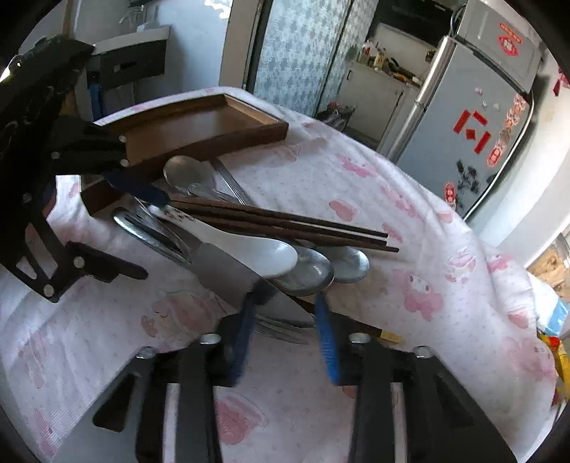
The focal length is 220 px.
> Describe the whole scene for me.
A table with a pale, pink-patterned cloth holds a heap of spoons and dark sticks beside a shallow brown tray. Black gripper parts come in from the left and the bottom. Behind the table is a silvery fridge with red decorations on its door.
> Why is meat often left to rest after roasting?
Resting helps the meat hold on to more of its juices when it is sliced.
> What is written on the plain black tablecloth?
The tablecloth isn't black; it's pale with a pinkish pattern.
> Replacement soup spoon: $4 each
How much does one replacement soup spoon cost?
$4
> So how far away from us is the point located at 242,278 in this picture?
12 cm
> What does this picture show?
A pile of spoons, chopsticks and other utensils lies on a patterned tablecloth, with dark gripper parts reaching in from the edges.
